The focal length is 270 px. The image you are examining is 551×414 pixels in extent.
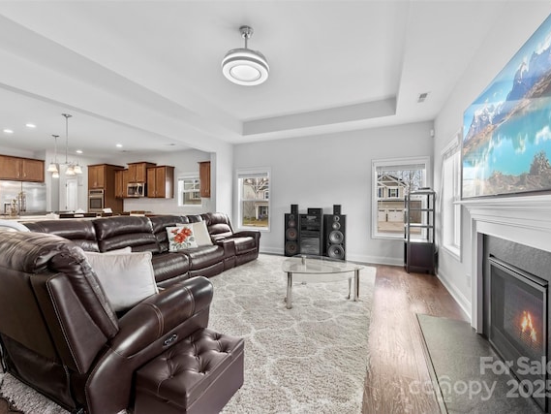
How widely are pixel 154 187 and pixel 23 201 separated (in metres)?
3.18

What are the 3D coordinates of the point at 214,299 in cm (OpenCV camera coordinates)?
(-72, 108, 318)

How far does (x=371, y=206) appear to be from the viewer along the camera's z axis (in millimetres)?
5385

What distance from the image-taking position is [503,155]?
197cm

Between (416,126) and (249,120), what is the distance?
10.6 ft

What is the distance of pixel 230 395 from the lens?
1.55m

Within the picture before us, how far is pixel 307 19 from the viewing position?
2608 mm

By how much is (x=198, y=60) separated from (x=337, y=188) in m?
3.53

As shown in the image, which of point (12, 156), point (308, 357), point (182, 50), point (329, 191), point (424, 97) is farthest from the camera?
point (12, 156)

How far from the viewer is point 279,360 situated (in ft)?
6.51

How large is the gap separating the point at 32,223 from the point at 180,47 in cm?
247

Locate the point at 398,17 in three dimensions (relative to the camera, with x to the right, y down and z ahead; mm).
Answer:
(1139, -1757, 2547)

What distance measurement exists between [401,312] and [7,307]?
3160 mm

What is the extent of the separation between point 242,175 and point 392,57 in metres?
4.16

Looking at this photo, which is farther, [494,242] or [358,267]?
[358,267]

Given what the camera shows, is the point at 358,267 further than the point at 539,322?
Yes

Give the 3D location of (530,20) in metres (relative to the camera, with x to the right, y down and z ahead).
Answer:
(1.73, -1.27, 1.88)

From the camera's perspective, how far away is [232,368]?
1539 millimetres

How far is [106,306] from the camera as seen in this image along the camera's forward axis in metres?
1.24

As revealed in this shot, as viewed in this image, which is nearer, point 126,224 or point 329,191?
point 126,224

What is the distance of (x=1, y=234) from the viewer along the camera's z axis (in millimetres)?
1397

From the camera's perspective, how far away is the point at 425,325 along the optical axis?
8.37 ft

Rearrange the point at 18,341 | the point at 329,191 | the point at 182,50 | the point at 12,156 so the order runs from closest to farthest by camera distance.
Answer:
the point at 18,341 → the point at 182,50 → the point at 329,191 → the point at 12,156
